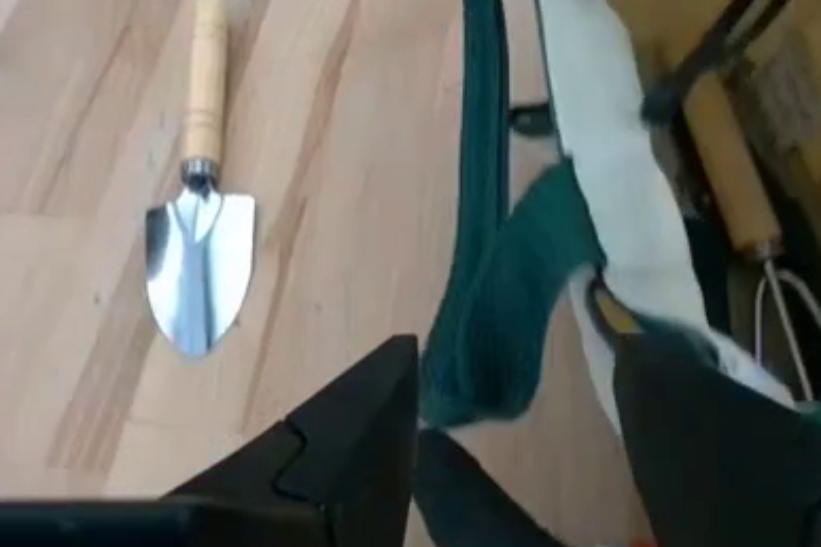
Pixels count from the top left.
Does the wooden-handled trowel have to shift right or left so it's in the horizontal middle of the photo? right
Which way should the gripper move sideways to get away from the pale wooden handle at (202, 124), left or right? right
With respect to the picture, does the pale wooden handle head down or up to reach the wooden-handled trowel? down
